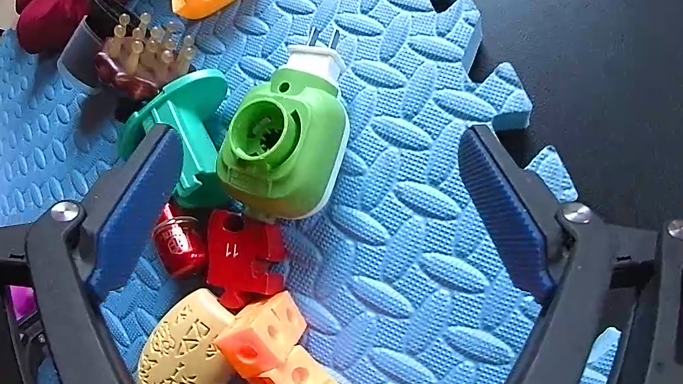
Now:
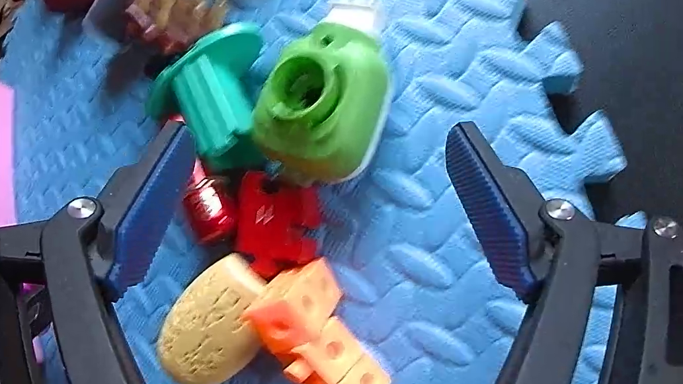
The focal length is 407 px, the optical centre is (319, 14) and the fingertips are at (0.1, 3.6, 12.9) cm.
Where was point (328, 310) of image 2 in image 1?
[293, 339]
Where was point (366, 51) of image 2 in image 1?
[323, 96]
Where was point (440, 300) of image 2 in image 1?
[401, 328]
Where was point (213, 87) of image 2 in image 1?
[180, 131]
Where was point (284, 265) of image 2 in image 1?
[251, 298]
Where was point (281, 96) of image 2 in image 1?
[244, 139]
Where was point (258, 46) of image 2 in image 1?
[223, 90]
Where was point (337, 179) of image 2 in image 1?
[297, 217]
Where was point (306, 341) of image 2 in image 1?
[273, 366]
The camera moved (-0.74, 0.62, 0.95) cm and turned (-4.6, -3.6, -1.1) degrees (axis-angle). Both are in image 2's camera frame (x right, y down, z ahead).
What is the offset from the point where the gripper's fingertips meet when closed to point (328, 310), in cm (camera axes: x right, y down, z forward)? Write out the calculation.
Same point in image 1: (293, 339)
Lens distortion: too large to triangulate
Depth ≈ 12.0 cm
Right of the camera ≈ 0.3 cm
Down from the camera ≈ 10.8 cm
Offset = (right, down, depth) - fingertips = (0.3, 10.8, 12.0) - (0.1, 3.6, 12.9) = (0.2, 7.2, -0.9) cm
Would closing now pinch that exact spot? no
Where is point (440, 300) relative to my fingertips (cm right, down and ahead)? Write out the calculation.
Same point in image 1: (401, 328)
Lens distortion: too large to triangulate
Depth ≈ 12.1 cm
Right of the camera ≈ 4.6 cm
Down from the camera ≈ 10.8 cm
Offset = (right, down, depth) - fingertips = (4.6, 10.8, 12.1) - (0.1, 3.6, 12.9) = (4.5, 7.2, -0.8) cm
Would closing now pinch that exact spot? no
